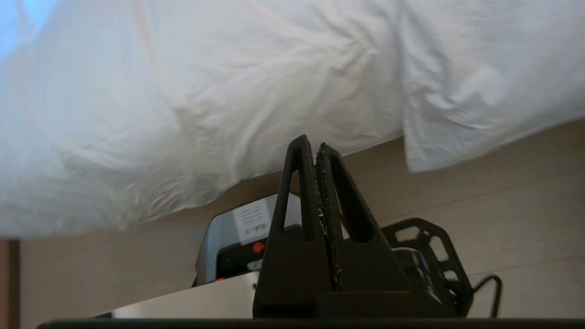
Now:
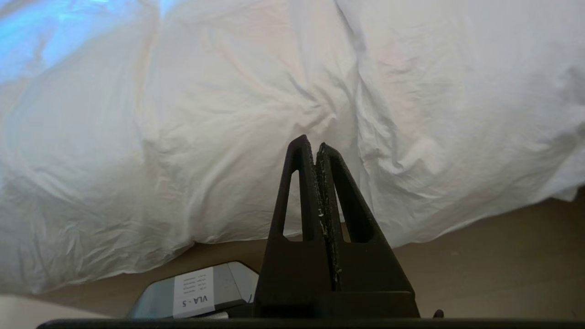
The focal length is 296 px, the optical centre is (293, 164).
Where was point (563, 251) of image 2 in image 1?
out of view
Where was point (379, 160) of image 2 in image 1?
[427, 95]
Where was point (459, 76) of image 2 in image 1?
out of view
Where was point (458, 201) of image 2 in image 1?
[514, 126]
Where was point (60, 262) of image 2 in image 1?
[133, 211]
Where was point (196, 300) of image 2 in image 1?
[257, 228]
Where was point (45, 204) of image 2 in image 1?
[104, 174]
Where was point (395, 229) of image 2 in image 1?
[441, 153]
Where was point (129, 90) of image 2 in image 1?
[139, 51]
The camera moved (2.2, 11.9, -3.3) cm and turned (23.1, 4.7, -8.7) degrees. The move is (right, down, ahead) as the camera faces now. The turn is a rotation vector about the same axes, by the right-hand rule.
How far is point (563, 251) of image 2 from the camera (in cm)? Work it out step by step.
In image 1: out of view, so can't triangulate
Depth ≈ 78.4 cm
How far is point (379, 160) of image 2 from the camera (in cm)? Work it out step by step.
In image 1: (427, 95)
Lens distortion: small
With the camera's turn undone = (427, 95) rotated by (-23.1, -4.7, 8.7) degrees = (398, 235)
Parallax in y = 235 - 160 = 75 px
Pixels from centre = 235 - 164 = 71 px
Depth = (focal length * move down - pixels from centre * move ahead) / parallax = (296 * 11.9 - 71 * (-3.3)) / 75 = (3522.4 - (-234.3)) / 75 = 3756.7 / 75 = 50.1 cm
